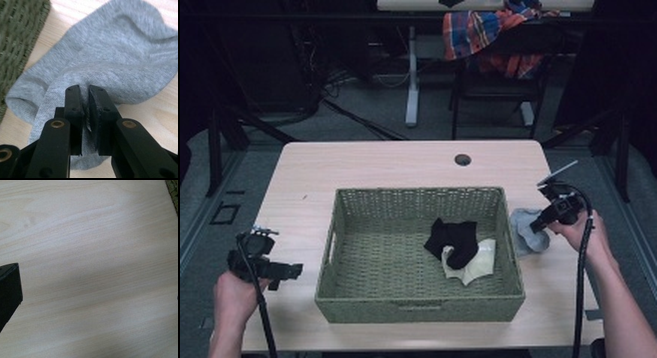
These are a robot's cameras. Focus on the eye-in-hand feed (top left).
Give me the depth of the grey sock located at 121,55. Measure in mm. The distance from the camera to the grey sock located at 121,55 is 139 mm.
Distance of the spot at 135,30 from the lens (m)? In camera coordinates, the spot at 135,30 has a depth of 0.132 m.
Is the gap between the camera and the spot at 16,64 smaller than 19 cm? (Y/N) Y
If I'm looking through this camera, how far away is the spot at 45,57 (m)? From the lens, the spot at 45,57 is about 0.157 m away.
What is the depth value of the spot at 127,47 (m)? The spot at 127,47 lies at roughly 0.137 m from the camera.
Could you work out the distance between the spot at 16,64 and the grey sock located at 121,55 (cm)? The distance separating the spot at 16,64 and the grey sock located at 121,55 is roughly 9.4 cm.
